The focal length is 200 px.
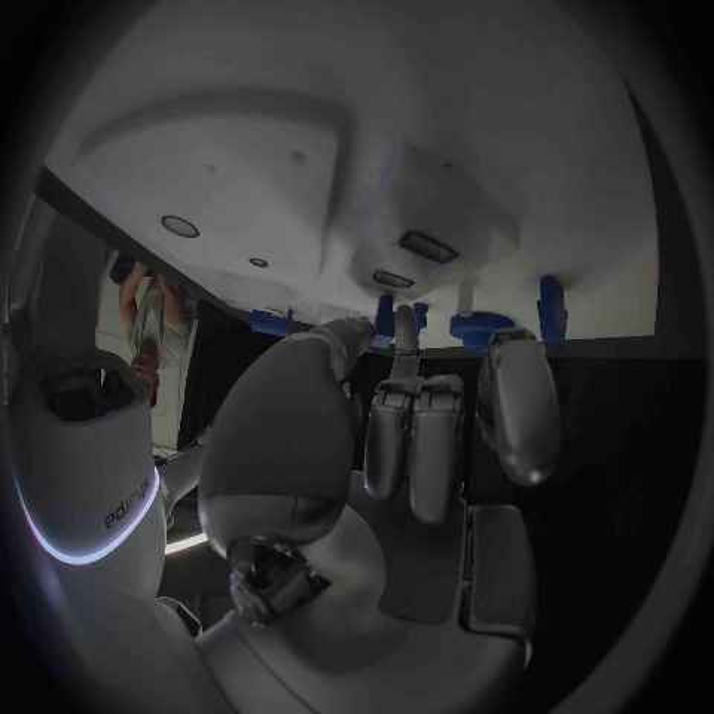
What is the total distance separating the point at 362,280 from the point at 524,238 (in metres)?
0.089

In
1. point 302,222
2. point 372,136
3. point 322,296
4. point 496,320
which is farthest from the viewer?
point 322,296

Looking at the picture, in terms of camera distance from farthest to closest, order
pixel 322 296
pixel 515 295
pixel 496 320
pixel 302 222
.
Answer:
pixel 322 296, pixel 496 320, pixel 515 295, pixel 302 222

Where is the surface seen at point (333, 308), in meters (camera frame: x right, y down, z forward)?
(-0.029, -0.044, 0.224)

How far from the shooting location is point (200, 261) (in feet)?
0.376

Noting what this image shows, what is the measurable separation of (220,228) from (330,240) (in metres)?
0.057

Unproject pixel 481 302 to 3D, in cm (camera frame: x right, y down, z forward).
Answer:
(9.0, -3.3, 13.1)

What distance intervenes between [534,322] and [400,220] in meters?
0.149

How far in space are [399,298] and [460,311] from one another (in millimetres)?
45

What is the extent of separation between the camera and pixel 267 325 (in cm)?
26.6

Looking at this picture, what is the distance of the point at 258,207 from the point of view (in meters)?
0.064

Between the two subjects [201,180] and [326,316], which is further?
[326,316]

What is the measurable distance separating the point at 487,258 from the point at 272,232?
9.4 centimetres

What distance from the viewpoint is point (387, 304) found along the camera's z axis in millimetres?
143

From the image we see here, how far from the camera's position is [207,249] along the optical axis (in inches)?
3.86

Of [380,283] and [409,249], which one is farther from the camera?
[380,283]

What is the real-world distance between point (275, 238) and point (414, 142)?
0.231 ft

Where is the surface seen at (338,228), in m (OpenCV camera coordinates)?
(-0.010, -0.050, 0.090)

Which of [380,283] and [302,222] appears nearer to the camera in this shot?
[302,222]

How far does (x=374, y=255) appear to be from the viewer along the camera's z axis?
90mm

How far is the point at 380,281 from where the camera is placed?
0.390ft

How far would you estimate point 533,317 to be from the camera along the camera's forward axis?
12.4 centimetres

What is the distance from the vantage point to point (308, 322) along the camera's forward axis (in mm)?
345
